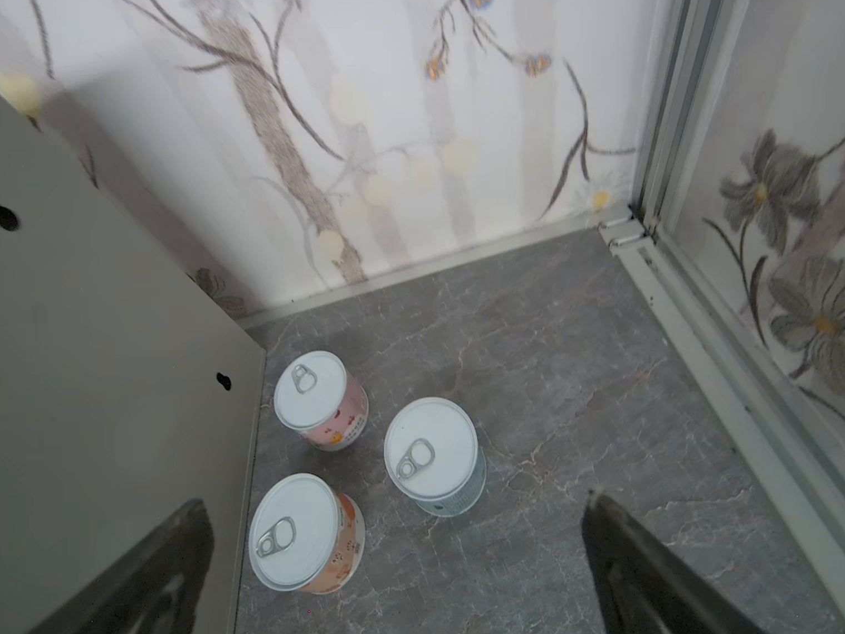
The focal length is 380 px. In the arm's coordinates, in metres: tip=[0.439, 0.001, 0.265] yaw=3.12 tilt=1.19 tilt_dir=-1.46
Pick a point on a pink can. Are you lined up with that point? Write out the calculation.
Pink can: pixel (321, 401)
Where the gripper would land if lowered straight down: (500, 604)
Error right in the image ≈ -0.130 m
Error up in the image ≈ 0.142 m
Image right, in the arm's axes = (cos(yaw), sin(yaw)) = (cos(3.12), sin(3.12)) = (-1.000, 0.022)
Image up, in the arm's axes = (-sin(yaw), cos(yaw)) = (-0.022, -1.000)
Move = error right × image right + error up × image up = -0.130 × (-1.000, 0.022) + 0.142 × (-0.022, -1.000) = (0.127, -0.145) m
Goal = tip + move = (0.439, 0.001) + (0.127, -0.145) = (0.566, -0.144) m
Length of the move = √(0.127² + (-0.145)²) = 0.193 m
Lined up (within 0.02 m)? 0.193 ≥ 0.02, so no
